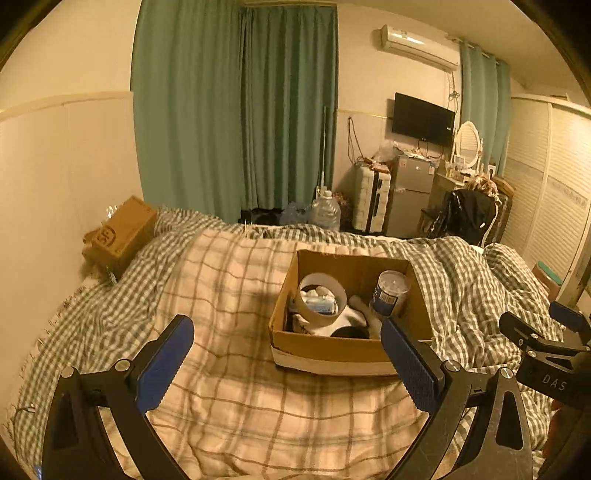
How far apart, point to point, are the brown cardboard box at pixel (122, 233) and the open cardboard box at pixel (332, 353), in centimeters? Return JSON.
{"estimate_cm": 54.6}
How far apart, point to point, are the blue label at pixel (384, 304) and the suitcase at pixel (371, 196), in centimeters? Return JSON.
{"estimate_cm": 171.4}
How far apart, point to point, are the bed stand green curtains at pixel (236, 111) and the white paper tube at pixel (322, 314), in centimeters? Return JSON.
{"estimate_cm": 206.1}
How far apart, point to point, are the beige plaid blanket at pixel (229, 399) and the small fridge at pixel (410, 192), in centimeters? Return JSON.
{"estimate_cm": 210.1}
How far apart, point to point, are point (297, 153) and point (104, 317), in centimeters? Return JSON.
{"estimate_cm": 209.9}
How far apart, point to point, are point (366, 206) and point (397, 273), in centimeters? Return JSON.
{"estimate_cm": 169.0}
